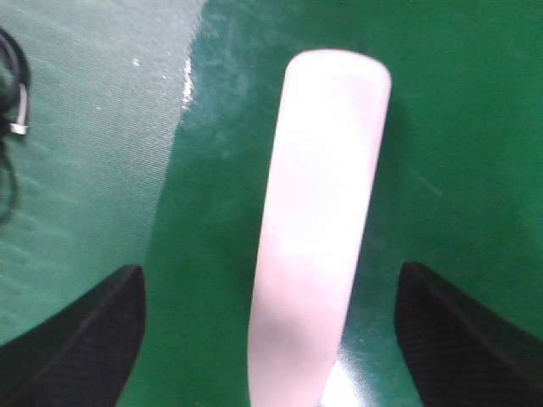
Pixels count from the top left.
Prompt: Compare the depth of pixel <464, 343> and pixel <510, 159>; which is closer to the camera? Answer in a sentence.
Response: Of pixel <464, 343> and pixel <510, 159>, the shallower in depth is pixel <464, 343>.

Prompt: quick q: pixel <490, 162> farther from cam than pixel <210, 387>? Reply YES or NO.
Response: NO.

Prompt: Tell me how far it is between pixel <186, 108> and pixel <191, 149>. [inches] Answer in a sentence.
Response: Pixel <186, 108> and pixel <191, 149> are 0.8 inches apart.

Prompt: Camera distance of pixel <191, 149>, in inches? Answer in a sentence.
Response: From where the picture was taken, pixel <191, 149> is about 8.4 inches away.

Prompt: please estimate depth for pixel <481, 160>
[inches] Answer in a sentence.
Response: The z-distance from the camera to pixel <481, 160> is 8.3 inches.

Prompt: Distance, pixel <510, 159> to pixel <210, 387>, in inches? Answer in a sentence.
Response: The distance of pixel <510, 159> from pixel <210, 387> is about 8.0 inches.

